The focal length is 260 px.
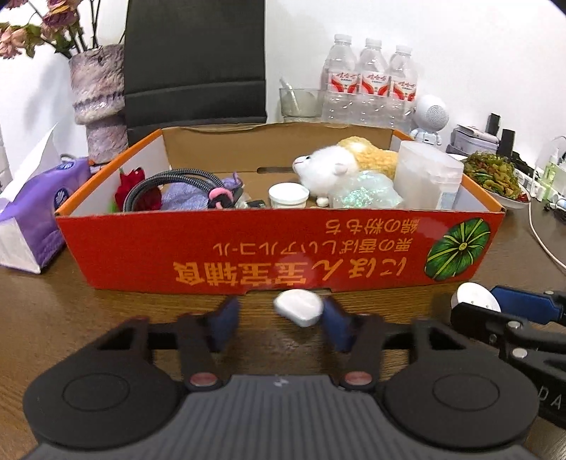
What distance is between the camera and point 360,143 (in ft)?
0.957

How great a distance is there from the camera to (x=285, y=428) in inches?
1.69

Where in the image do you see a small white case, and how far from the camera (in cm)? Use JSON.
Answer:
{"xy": [299, 307], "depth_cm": 15.0}

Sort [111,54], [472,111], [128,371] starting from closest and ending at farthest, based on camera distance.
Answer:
[128,371] → [111,54] → [472,111]

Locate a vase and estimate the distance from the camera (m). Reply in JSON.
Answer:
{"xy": [99, 95], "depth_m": 0.347}

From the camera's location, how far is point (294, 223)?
14.1 centimetres

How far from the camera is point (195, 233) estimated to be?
0.464 ft

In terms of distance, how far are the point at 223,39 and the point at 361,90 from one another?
0.265 meters

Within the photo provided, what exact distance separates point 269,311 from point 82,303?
0.151 metres

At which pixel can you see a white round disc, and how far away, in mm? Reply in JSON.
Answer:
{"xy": [472, 296], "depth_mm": 139}

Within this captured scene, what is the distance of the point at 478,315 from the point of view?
0.113 metres

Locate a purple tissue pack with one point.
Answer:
(32, 219)

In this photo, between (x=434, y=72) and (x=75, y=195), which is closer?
(x=75, y=195)

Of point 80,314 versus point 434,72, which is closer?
point 80,314

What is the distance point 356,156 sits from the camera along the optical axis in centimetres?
28.4

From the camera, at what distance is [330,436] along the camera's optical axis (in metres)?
0.040

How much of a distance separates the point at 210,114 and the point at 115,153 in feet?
0.728

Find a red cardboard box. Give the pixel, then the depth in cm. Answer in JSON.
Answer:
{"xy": [247, 247], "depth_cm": 15.0}

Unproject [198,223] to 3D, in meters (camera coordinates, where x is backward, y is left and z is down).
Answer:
(-0.137, 0.045, -0.008)

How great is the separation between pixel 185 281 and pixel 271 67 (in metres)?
0.466

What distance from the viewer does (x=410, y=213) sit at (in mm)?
140

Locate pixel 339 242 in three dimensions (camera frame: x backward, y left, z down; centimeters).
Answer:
(-15.1, -3.3, 0.3)
